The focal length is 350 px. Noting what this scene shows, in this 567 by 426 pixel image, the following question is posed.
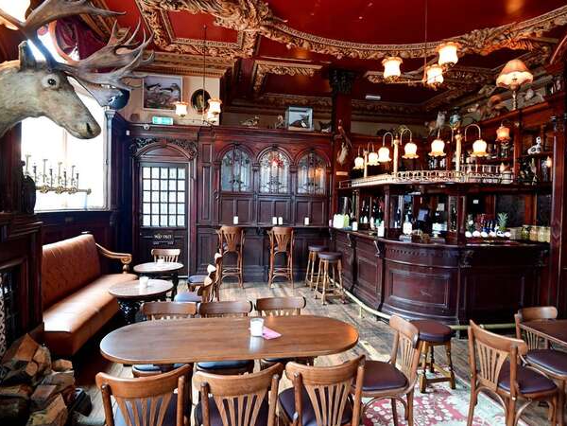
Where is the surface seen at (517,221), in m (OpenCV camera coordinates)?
(4.44, 0.17, 6.51)

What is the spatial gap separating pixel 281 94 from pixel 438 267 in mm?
6141

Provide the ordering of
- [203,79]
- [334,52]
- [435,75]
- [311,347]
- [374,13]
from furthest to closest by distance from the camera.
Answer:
1. [203,79]
2. [334,52]
3. [374,13]
4. [435,75]
5. [311,347]

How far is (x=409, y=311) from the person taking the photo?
4.68 m

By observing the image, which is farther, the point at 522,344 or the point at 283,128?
the point at 283,128

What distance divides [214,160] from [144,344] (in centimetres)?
557

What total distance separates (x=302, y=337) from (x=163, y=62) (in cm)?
654

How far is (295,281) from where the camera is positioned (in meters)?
7.54

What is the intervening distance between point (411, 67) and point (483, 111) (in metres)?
2.00

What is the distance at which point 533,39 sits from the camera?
5368 millimetres

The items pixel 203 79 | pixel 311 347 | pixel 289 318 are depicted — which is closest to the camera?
pixel 311 347

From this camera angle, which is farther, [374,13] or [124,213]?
[124,213]

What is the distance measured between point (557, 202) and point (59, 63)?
5.70 metres

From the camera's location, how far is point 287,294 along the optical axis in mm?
6366

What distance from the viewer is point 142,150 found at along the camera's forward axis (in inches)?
286

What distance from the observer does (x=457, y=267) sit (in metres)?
4.44

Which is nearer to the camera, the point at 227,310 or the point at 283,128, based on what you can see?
the point at 227,310

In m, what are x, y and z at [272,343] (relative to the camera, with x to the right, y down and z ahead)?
(-0.07, 0.86, 2.35)

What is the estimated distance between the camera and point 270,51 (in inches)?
252

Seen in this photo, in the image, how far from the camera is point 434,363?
11.5 ft

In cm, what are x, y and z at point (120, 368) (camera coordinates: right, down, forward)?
(-162, 155, 360)

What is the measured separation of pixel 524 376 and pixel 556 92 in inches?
159

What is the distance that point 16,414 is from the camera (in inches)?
91.9
